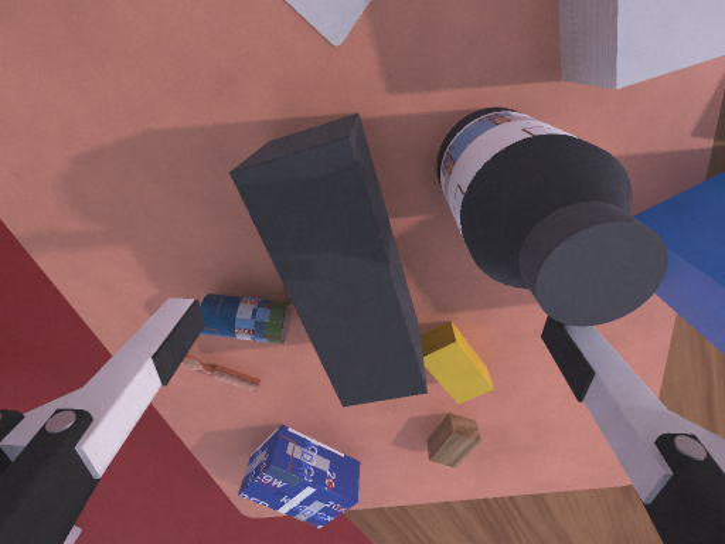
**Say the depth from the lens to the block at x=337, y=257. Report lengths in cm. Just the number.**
15.1

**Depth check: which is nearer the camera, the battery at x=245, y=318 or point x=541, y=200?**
point x=541, y=200

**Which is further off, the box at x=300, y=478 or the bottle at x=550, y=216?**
box

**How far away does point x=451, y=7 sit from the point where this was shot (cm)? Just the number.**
15.2

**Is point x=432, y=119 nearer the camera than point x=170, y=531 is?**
Yes

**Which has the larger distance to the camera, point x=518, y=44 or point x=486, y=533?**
point x=486, y=533

